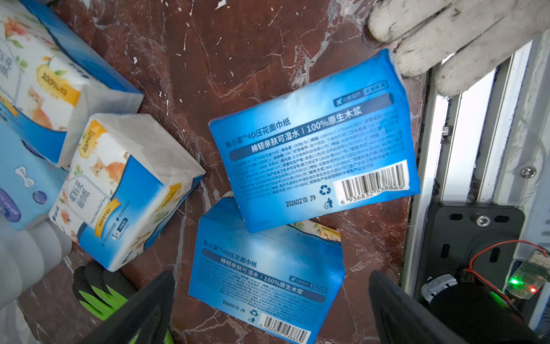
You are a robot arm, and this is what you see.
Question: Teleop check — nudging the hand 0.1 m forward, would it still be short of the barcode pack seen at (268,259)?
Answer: no

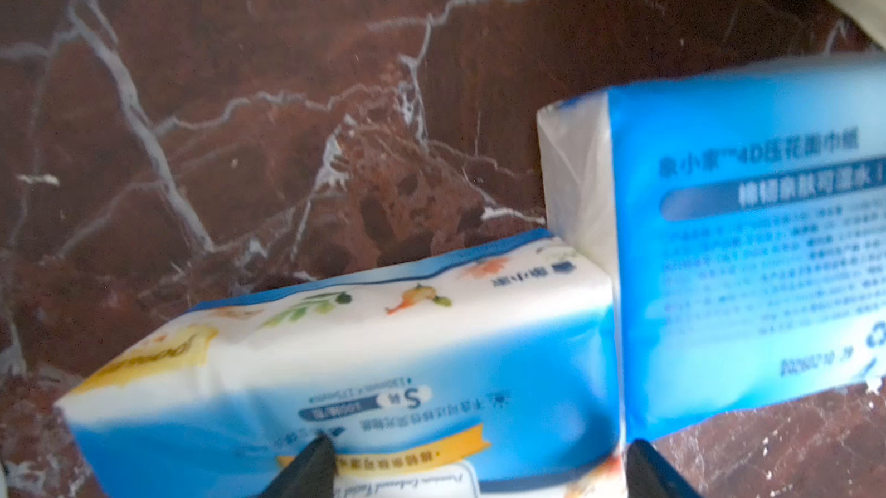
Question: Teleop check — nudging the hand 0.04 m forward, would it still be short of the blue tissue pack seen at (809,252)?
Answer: no

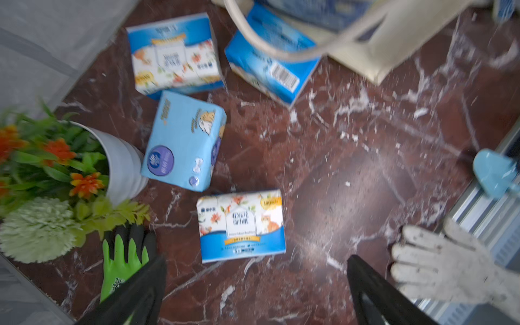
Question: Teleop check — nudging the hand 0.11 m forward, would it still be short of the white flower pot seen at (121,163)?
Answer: yes

